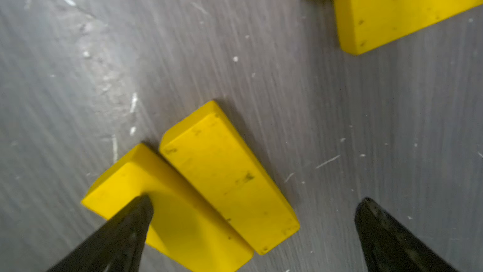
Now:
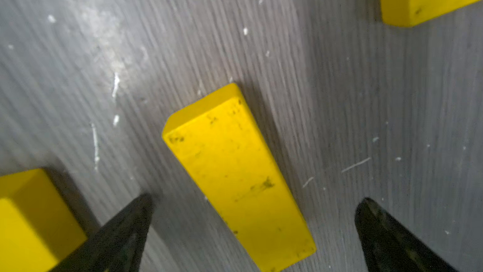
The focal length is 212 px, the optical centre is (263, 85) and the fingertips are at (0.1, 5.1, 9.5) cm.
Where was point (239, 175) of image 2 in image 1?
[224, 172]
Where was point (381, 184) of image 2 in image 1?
[350, 177]
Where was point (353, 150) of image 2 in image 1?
[325, 150]
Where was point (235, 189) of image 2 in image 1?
[223, 184]
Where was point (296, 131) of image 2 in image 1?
[278, 135]
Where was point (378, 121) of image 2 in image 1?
[344, 125]
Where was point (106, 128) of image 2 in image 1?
[124, 138]
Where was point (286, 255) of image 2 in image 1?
[275, 234]
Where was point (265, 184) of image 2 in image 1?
[247, 177]
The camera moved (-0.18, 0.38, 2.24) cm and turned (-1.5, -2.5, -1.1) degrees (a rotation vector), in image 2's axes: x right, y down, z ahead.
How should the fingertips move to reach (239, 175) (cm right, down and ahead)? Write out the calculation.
In image 1: (224, 172)
Lens distortion: small, but non-square pixels can throw off triangulation
Estimated depth ≈ 7.5 cm
Right of the camera ≈ -0.8 cm
Down from the camera ≈ 3.0 cm
From the fingertips = (right, down, depth) − fingertips = (-0.8, 3.0, 7.5) − (0.1, 5.1, 9.5) = (-0.9, -2.1, -2.0) cm
Is that point where the fingertips would close? no
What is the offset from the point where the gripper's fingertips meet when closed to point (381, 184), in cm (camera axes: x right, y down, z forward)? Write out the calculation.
In image 1: (350, 177)
Lens distortion: small
With the camera's turn undone = (350, 177) rotated by (1.5, 2.5, 1.1) degrees = (358, 174)
Parallax in x = 358 − 381 = -23 px
Pixels from centre = 358 − 263 = 95 px
Depth = (focal length × move right − pixels from centre × move ahead) ÷ parallax = (212 × (-0.18) − 95 × 2.24) ÷ (-23) = (-38.16 − 212.8) ÷ (-23) = -250.96 ÷ (-23) = 10.9 cm
Right of the camera ≈ 6.1 cm
Down from the camera ≈ 4.8 cm
From the fingertips = (right, down, depth) − fingertips = (6.1, 4.8, 10.9) − (0.1, 5.1, 9.5) = (6.0, -0.3, 1.4) cm
Is that point where the fingertips would close? no
